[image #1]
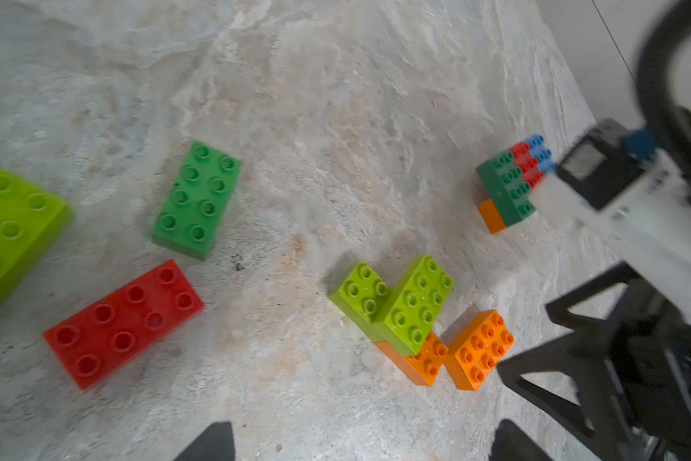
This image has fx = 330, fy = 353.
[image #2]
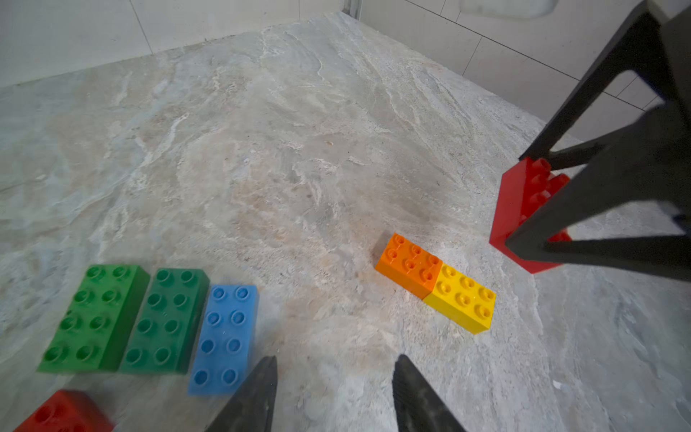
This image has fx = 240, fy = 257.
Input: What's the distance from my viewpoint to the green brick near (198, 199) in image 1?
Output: Roughly 20.0 centimetres.
